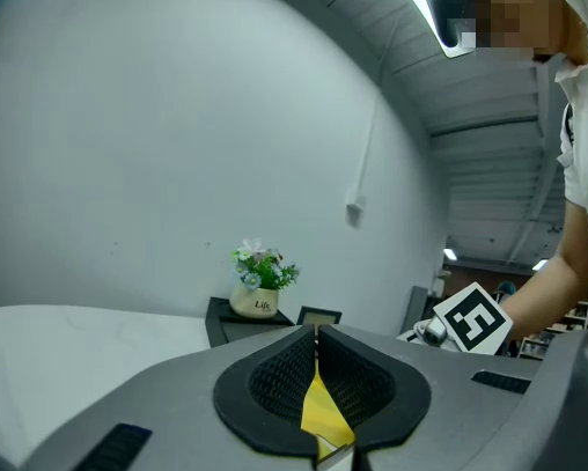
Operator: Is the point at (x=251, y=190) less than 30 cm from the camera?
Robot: No.
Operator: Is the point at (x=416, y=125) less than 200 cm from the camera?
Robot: Yes.
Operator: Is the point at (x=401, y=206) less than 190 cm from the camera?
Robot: Yes.
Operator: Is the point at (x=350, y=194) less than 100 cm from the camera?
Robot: Yes.
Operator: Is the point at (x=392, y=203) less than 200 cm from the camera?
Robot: Yes.
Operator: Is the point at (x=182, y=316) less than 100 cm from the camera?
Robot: Yes.
